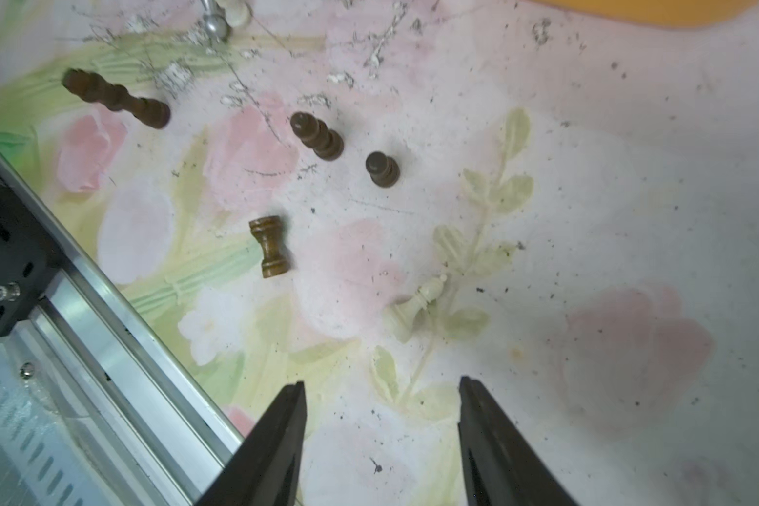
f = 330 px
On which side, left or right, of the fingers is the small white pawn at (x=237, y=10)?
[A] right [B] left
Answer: [B]
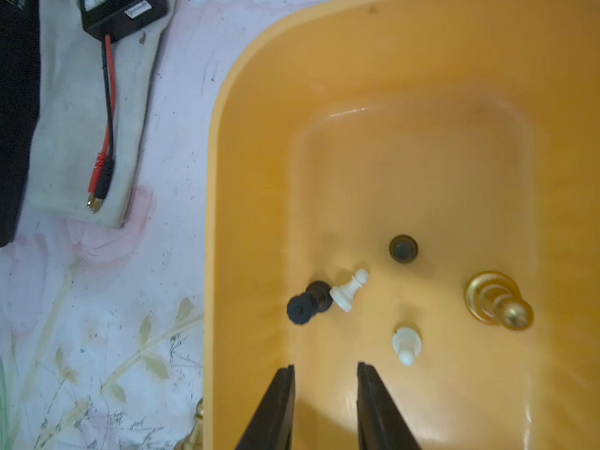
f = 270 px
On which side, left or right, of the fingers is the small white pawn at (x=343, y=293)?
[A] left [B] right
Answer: [B]
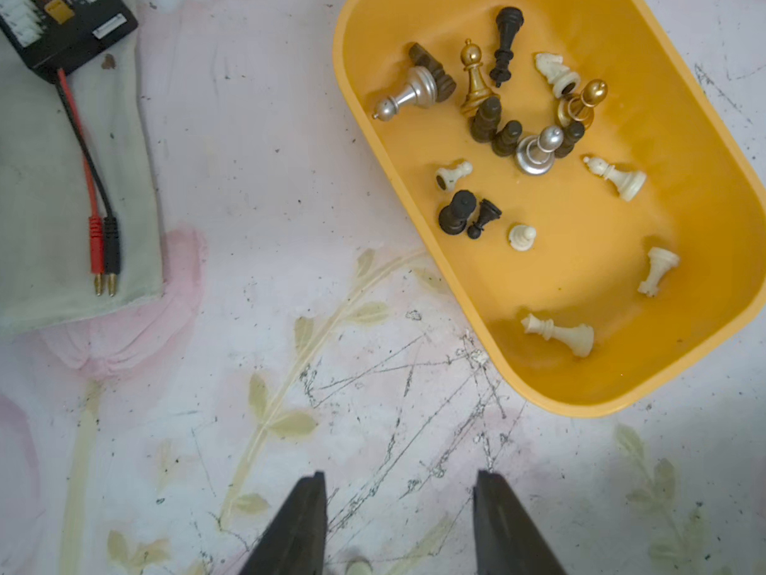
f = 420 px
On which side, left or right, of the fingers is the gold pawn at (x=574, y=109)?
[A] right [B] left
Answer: [A]
